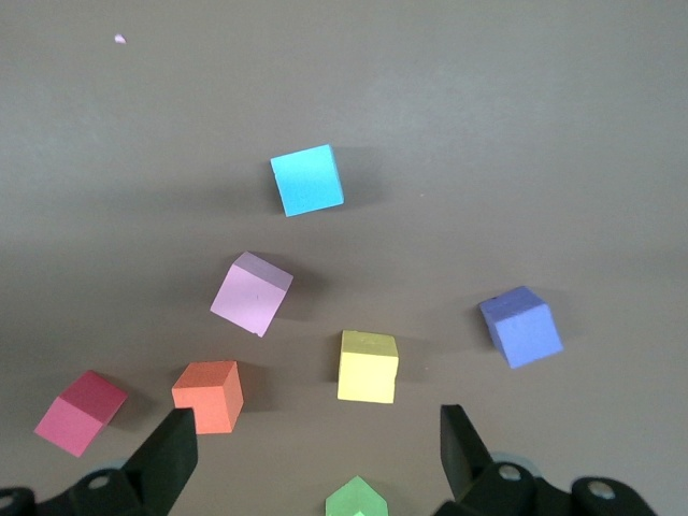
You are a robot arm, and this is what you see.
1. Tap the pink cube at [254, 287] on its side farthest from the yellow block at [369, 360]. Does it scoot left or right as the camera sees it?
right
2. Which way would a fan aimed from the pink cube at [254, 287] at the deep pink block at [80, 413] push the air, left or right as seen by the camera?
left
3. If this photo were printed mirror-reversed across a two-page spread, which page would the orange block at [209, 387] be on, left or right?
right
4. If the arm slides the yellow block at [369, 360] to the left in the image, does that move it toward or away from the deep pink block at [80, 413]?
toward
